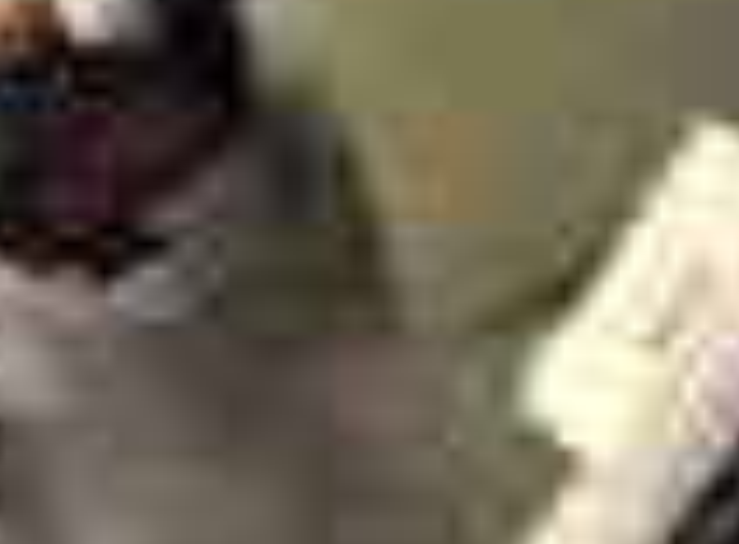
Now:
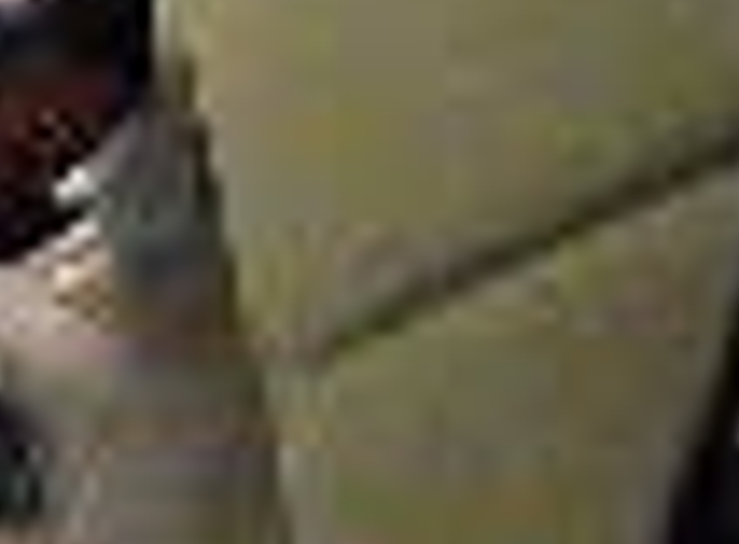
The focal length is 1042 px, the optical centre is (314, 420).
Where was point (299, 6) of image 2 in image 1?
[440, 37]
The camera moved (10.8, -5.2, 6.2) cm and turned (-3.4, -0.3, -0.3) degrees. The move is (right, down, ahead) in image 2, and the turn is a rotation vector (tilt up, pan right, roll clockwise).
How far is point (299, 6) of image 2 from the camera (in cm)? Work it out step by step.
In image 1: (440, 37)
Lens distortion: too large to triangulate
Depth by eye ≈ 65.7 cm
